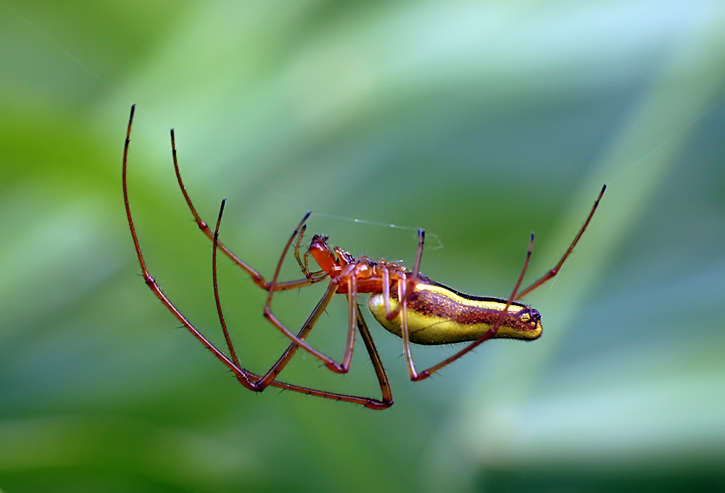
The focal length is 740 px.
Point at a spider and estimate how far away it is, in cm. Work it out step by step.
Position in the image: (387, 301)
Edges: (141, 268), (539, 330)
Apparent size = sqrt((539 - 141)^2 + (330 - 268)^2) = 403 px
Physical size ≈ 1.7 cm
Distance from the camera = focal length * physical size / apparent size = 740 * 1.7 / 403 = 3.1 cm
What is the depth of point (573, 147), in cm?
4.0
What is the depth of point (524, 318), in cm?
2.9
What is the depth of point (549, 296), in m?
0.039
